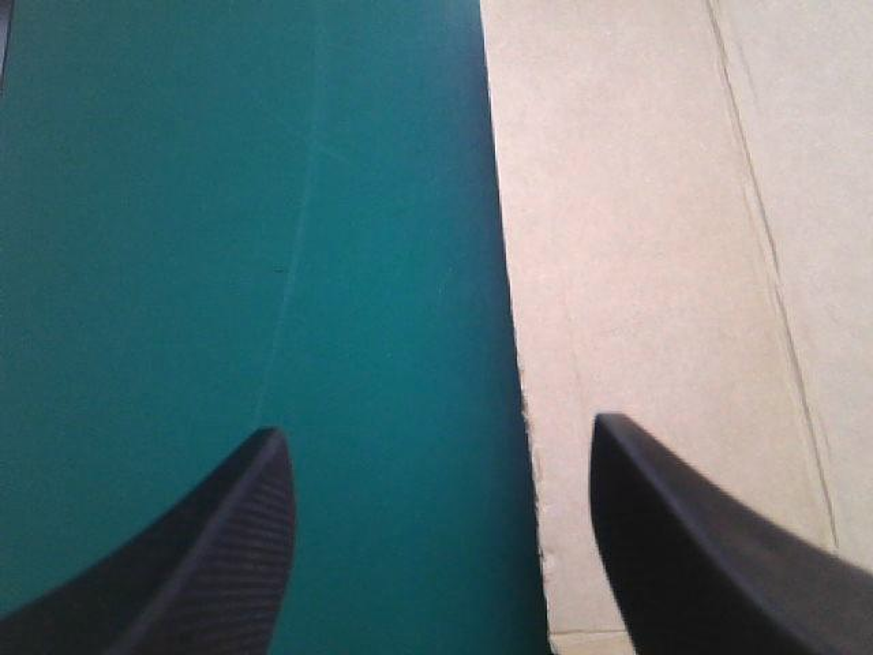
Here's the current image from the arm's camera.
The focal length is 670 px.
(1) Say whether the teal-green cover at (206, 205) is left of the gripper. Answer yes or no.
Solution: Yes
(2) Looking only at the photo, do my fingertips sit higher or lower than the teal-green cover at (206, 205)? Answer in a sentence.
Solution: In the photo, the fingertips appear lower than the teal-green cover at (206, 205).
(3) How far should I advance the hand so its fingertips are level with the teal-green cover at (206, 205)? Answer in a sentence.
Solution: The teal-green cover at (206, 205) lies ahead of the gripper tips, along the gripper axis, by 0.227m.
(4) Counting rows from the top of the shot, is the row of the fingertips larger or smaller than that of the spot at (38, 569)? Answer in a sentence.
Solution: The row number is smaller for the fingertips.
